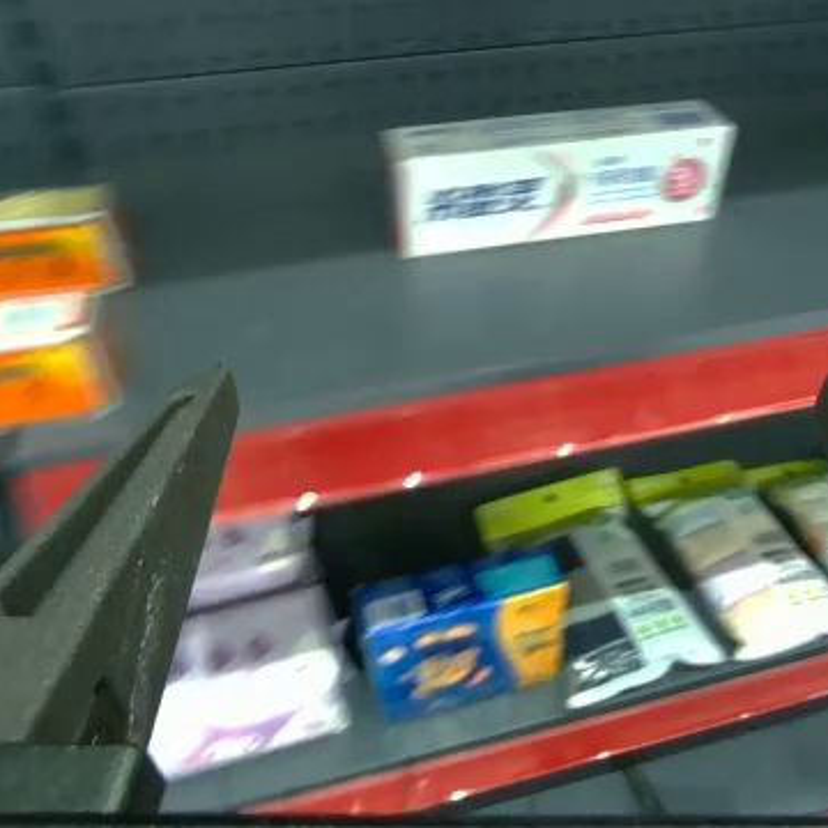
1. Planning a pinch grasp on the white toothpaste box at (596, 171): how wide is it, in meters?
0.069 meters
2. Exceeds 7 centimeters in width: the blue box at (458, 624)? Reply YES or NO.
YES
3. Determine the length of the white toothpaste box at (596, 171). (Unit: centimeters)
19.9 centimeters
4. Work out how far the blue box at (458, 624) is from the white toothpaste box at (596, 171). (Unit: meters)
0.351 meters
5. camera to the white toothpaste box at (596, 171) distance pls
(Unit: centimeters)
42.3 centimeters
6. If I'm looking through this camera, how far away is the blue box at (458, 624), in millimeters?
585 millimeters
